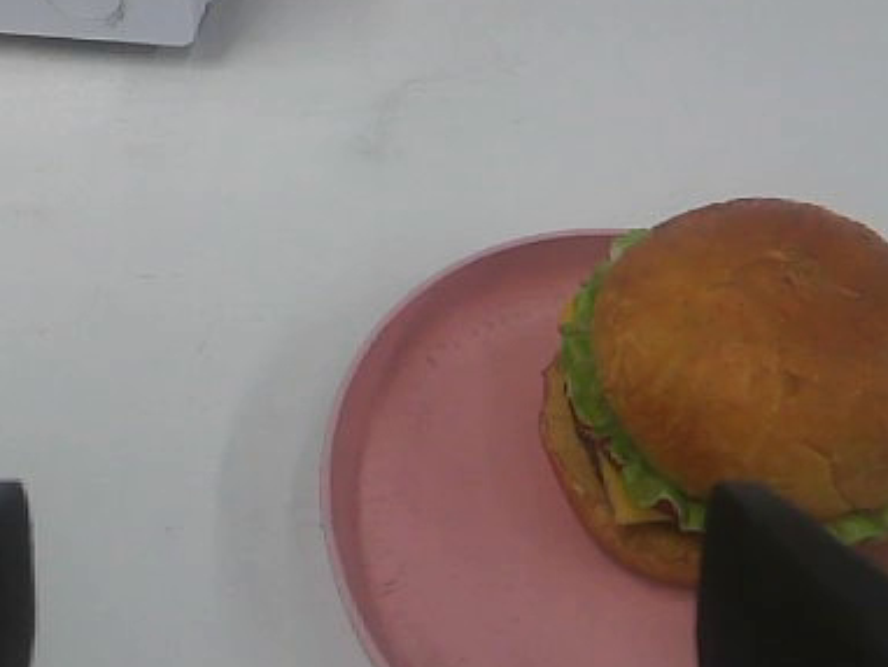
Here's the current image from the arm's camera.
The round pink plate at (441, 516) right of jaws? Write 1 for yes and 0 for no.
1
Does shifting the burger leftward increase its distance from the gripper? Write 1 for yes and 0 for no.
0
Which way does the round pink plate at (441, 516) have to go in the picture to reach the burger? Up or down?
up
